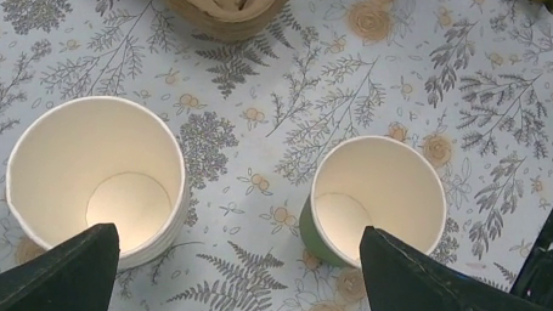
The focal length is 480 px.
How far is it from the fingertips to the paper cup at (100, 158)? (in metres) A rough figure will do. Tell me briefly. The separation between the fingertips and the paper cup at (100, 158) measures 0.20 metres.
